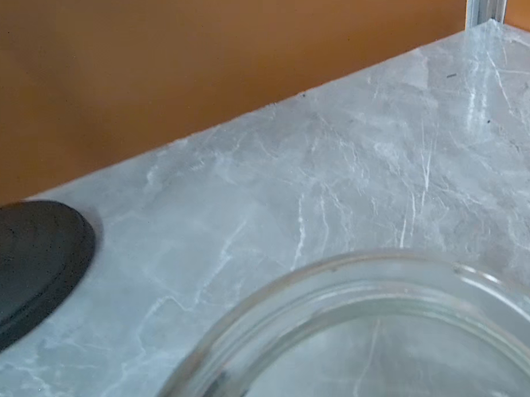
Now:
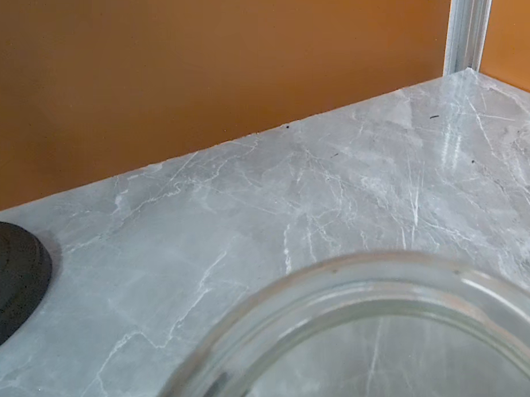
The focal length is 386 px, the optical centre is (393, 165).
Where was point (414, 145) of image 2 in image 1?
[429, 107]
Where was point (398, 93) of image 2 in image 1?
[416, 52]
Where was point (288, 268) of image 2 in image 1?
[302, 236]
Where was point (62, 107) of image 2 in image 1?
[93, 90]
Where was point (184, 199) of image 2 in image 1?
[207, 172]
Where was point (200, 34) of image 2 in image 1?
[212, 9]
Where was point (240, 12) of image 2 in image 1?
out of view
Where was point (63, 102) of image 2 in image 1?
[93, 85]
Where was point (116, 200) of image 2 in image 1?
[148, 175]
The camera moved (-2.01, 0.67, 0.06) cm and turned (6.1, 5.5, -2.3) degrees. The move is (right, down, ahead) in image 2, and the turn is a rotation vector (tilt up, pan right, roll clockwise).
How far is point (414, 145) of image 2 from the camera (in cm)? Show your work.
In image 1: (429, 107)
Lens distortion: small
With the camera's turn undone = (429, 107) rotated by (-6.1, -5.5, 2.3) degrees = (393, 149)
Parallax in x = 393 - 414 = -21 px
Pixels from centre = 393 - 393 = 0 px
Depth = (focal length * move right - pixels from centre * move ahead) / parallax = (386 * (-2.01) - 0 * 0.06) / (-21) = (-775.86 - 0) / (-21) = -775.86 / (-21) = 36.9 cm
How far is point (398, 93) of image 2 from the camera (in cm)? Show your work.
In image 1: (416, 52)
Lens distortion: small, but non-square pixels can throw off triangulation
Estimated depth ≈ 47.0 cm
